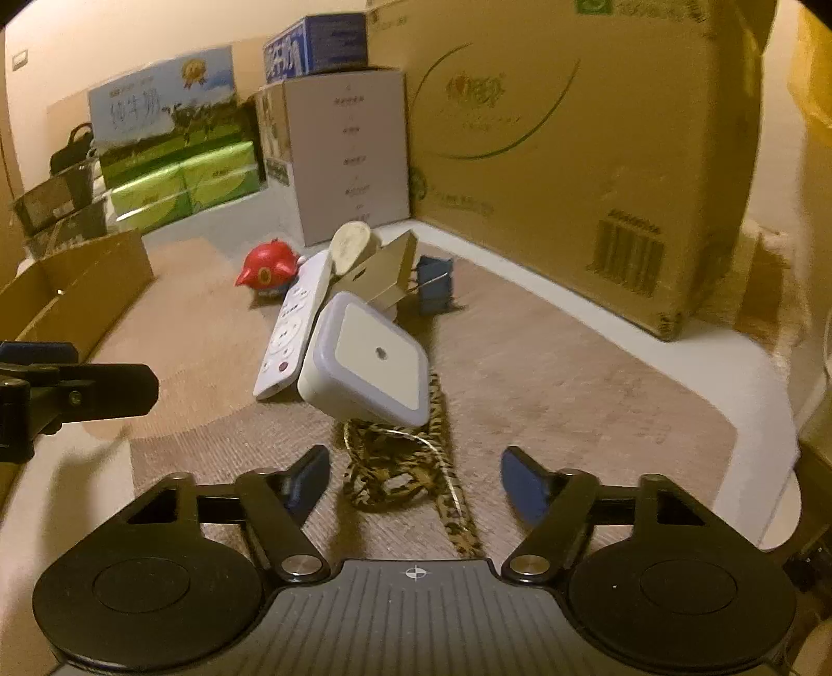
After swapping the white remote with the blue clip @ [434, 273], is the white remote on the left or right side of the blue clip, as seen by the camera?
right
If I poke the white remote on its right side, will it slide toward the centre of the photo?
no
